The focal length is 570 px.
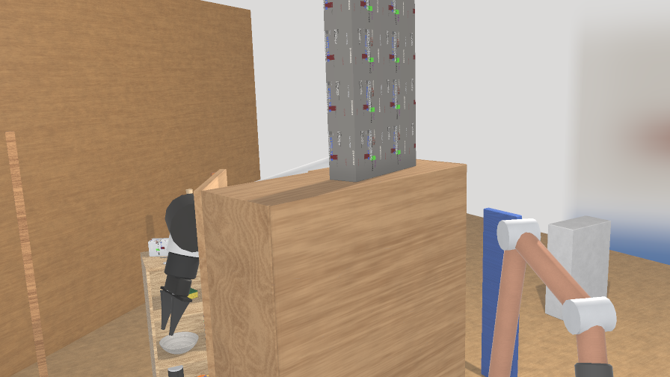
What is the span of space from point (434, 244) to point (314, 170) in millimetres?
260

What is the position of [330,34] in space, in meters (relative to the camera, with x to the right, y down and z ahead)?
(-0.008, -0.248, 0.917)

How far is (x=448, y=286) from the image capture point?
1.089 m

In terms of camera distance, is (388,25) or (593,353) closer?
(593,353)

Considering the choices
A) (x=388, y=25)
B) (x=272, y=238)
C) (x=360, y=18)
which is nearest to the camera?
(x=272, y=238)

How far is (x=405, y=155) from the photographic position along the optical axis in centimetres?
105.2

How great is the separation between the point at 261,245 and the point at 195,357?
2.073m

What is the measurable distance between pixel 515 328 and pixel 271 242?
539 millimetres

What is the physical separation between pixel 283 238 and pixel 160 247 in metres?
2.027

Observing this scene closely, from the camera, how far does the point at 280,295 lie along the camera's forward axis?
0.807 meters

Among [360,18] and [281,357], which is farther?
[360,18]

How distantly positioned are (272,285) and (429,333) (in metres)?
0.398

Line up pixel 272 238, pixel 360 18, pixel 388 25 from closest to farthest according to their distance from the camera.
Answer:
pixel 272 238
pixel 360 18
pixel 388 25

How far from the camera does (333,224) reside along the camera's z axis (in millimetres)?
862

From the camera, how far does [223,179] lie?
1097mm

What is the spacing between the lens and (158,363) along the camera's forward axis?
262.6 centimetres

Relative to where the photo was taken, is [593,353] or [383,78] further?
[383,78]

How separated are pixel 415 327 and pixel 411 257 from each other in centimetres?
13.4

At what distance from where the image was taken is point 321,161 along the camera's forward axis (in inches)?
51.01

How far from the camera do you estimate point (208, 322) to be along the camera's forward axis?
95.1 centimetres

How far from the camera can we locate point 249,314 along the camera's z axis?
0.855 metres

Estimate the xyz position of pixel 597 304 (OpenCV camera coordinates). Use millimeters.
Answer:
(392, 173, 850)

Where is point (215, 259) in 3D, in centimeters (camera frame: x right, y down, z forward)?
(-18.9, 11.2, 90.5)
